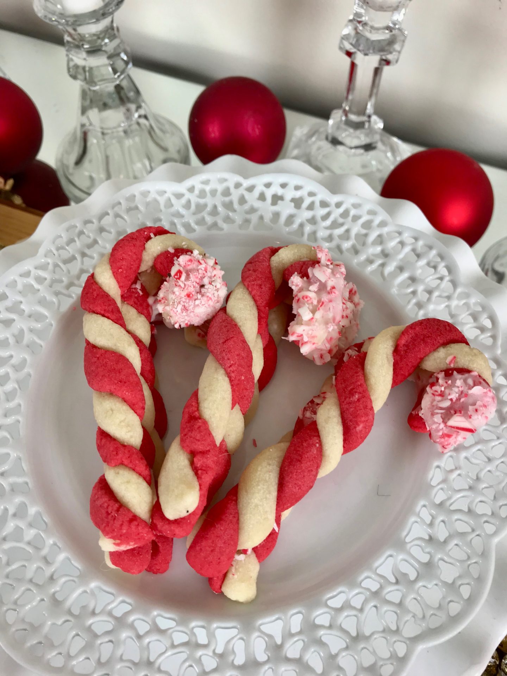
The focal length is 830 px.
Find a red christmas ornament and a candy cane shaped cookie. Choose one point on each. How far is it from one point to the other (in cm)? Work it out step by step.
Red christmas ornament: at (445, 191), depth ≈ 41.6 cm
Candy cane shaped cookie: at (138, 379), depth ≈ 35.3 cm
Offset across the image ≈ 17.1 cm
Depth offset = 41.6 − 35.3 = 6.3 cm
Total distance = √(offset across the image² + depth offset²) = √(17.1² + 6.3²) = 18.2 cm
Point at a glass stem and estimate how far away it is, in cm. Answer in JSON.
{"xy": [361, 93], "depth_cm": 44.5}
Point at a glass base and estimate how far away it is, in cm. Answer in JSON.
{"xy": [117, 152], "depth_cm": 47.3}
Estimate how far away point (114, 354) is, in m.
0.354
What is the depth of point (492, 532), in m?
0.337
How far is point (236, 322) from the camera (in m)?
0.361
